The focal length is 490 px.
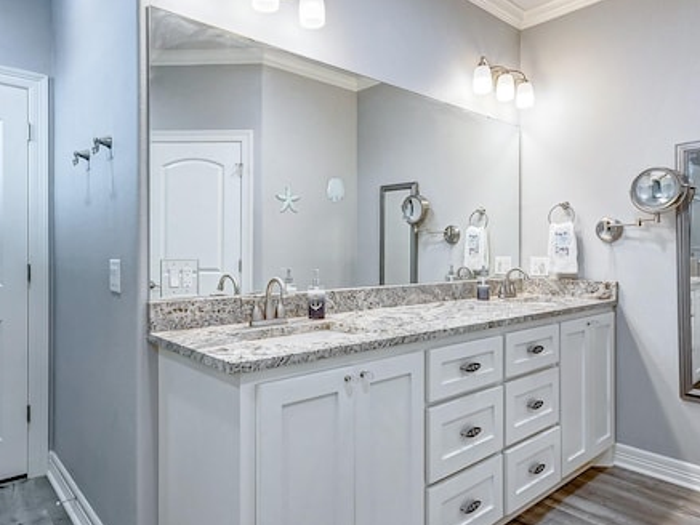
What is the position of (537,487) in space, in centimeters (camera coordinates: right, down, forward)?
(81, 98, 216)

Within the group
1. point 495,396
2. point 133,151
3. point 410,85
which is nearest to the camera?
point 133,151

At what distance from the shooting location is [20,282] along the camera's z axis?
2533mm

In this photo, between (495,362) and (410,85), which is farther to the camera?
(410,85)

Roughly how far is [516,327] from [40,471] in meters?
2.53

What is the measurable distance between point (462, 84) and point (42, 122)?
89.8 inches

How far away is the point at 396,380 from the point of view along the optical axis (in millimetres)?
1579

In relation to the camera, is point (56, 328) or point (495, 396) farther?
point (56, 328)

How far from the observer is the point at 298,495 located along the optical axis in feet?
4.36

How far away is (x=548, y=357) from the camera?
7.27 feet

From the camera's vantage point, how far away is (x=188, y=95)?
5.72 feet

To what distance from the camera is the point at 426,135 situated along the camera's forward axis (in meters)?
2.62

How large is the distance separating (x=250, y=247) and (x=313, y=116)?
667mm

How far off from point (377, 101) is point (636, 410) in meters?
2.15

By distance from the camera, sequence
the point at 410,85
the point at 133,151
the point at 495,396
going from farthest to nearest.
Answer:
the point at 410,85 > the point at 495,396 > the point at 133,151

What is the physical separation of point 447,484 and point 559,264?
162cm

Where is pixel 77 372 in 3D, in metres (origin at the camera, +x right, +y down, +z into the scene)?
(-1.23, 0.49, 2.21)

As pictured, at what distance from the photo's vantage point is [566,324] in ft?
7.69

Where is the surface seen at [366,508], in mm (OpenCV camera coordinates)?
(47, 738, 1486)

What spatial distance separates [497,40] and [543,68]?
1.12ft

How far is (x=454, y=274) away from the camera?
2763 mm

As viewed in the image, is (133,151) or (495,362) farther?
(495,362)

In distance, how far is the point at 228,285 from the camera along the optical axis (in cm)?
184
